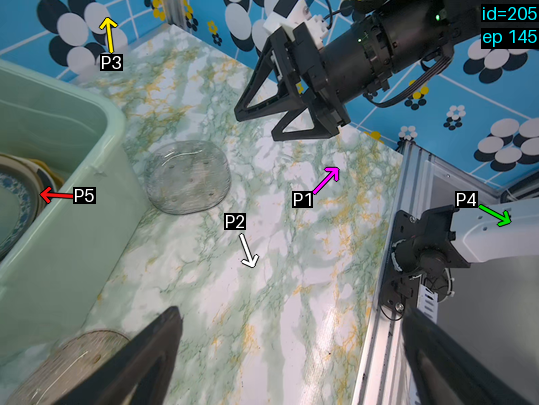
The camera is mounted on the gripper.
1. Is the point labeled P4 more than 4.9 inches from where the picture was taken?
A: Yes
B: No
A
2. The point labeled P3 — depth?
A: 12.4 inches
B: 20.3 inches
B
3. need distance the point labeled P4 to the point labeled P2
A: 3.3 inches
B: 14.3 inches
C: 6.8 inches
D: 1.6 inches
B
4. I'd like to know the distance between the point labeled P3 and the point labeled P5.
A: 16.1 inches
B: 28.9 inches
A
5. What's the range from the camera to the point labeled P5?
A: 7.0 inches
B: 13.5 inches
B
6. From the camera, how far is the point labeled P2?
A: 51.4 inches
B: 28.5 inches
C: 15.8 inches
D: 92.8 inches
C
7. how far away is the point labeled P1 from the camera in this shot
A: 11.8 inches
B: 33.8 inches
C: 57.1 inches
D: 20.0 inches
D
